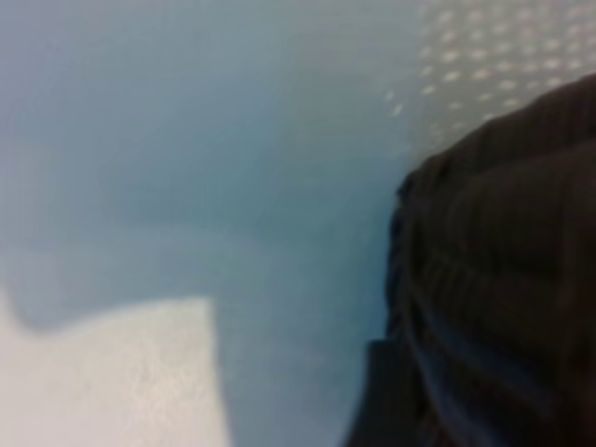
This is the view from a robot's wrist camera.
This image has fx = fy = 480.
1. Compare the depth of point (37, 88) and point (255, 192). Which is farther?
point (255, 192)
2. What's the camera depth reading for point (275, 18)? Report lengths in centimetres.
14.4 centimeters
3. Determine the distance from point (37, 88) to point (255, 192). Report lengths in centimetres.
6.5 centimeters
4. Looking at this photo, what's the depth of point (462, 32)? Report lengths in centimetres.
17.9 centimeters
